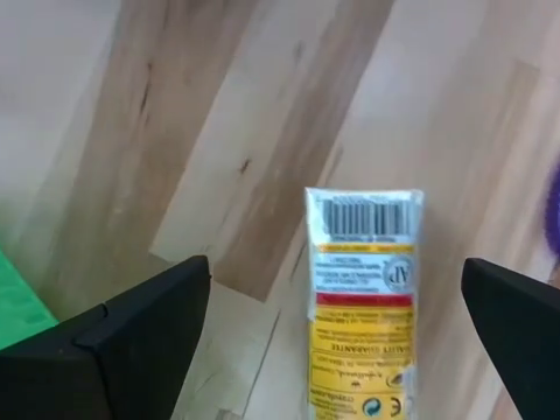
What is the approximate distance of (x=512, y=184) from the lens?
126 millimetres

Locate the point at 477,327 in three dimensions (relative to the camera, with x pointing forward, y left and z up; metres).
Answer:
(0.096, -0.052, -0.031)

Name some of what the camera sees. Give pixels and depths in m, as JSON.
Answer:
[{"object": "yellow crayon pack", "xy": [362, 306], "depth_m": 0.111}]

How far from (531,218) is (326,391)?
91 mm

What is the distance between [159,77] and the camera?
0.133m

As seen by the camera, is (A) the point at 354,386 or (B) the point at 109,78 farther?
(B) the point at 109,78

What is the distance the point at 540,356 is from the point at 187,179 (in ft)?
0.363

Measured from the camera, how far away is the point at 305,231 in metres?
0.130

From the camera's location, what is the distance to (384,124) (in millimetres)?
128

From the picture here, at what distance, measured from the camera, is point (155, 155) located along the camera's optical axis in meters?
0.133

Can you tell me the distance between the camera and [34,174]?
13.5 centimetres

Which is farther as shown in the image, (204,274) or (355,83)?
(355,83)

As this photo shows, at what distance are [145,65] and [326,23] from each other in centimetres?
6.4

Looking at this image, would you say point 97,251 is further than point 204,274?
Yes

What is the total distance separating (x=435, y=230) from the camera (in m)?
0.127

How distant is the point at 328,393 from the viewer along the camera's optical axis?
11.5 cm

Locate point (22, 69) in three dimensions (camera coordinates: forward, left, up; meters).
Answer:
(0.135, 0.089, 0.049)
